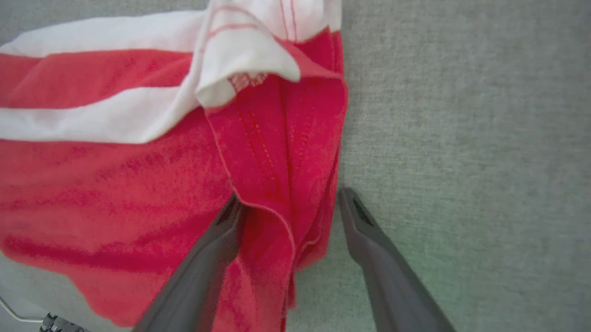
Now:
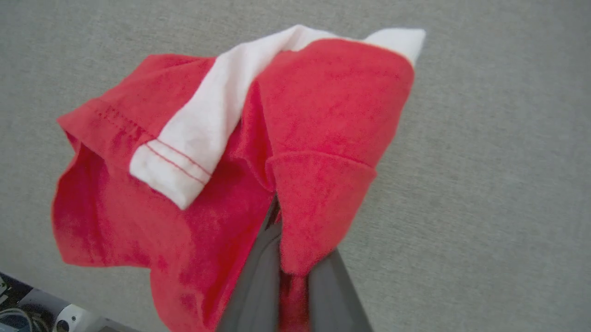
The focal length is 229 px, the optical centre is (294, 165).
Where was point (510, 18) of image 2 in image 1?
out of view
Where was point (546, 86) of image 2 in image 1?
out of view
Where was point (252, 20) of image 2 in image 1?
out of view
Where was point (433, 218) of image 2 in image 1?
out of view
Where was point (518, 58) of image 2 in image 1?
out of view
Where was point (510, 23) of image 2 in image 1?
out of view
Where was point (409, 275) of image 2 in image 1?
out of view
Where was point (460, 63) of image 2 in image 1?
out of view
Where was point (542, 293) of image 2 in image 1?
out of view
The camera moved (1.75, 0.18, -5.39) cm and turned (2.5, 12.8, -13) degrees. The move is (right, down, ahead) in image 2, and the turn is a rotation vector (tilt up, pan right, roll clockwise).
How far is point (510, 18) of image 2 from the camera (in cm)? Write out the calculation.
Same point in image 1: out of view, so can't triangulate
Estimated depth ≈ 17.0 cm
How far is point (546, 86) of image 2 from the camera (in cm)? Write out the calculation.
Same point in image 1: out of view, so can't triangulate
Estimated depth ≈ 16.4 cm
